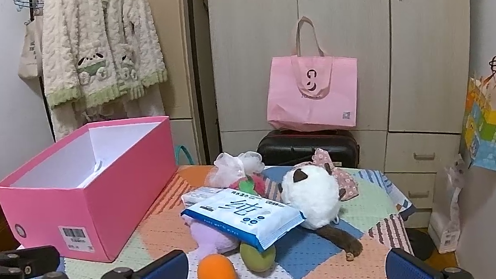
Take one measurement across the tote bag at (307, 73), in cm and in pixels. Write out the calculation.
True span ≈ 30.7 cm
Edge pixels: (270, 72), (357, 76)
Span in the image = √((357 − 270)² + (76 − 72)²) = 87 px
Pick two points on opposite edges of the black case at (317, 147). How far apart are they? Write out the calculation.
True span ≈ 34.8 cm
Edge pixels: (258, 146), (359, 149)
Span in the image = √((359 − 258)² + (149 − 146)²) = 101 px
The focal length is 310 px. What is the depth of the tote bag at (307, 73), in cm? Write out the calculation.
Depth = focal length × true span / span in the image = 310 × 30.7 / 87 = 109.4 cm
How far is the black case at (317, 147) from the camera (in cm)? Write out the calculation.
Depth = focal length × true span / span in the image = 310 × 34.8 / 101 = 106.8 cm
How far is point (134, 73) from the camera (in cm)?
108.9
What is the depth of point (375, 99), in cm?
112.6
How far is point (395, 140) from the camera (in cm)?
119.6
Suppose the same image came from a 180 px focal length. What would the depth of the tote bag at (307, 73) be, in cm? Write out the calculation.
Depth = focal length × true span / span in the image = 180 × 30.7 / 87 = 63.5 cm
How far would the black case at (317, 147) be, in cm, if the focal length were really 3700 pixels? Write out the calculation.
Depth = focal length × true span / span in the image = 3700 × 34.8 / 101 = 1274.9 cm
